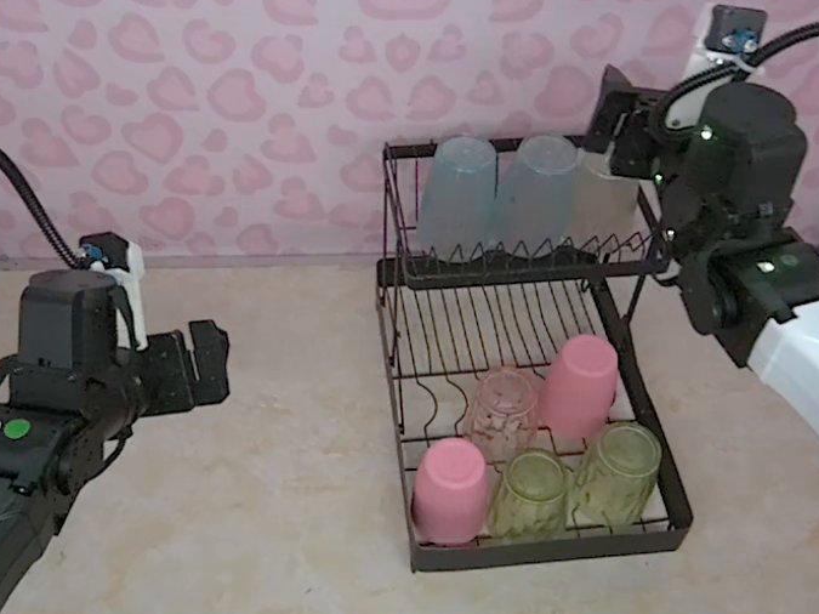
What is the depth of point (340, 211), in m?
1.207
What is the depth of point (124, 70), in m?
1.044
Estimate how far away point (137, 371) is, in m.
0.681
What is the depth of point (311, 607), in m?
0.921
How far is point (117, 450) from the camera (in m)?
0.700
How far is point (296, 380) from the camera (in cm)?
110.3
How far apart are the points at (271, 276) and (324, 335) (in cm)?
12.5
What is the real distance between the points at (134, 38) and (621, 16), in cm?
54.4
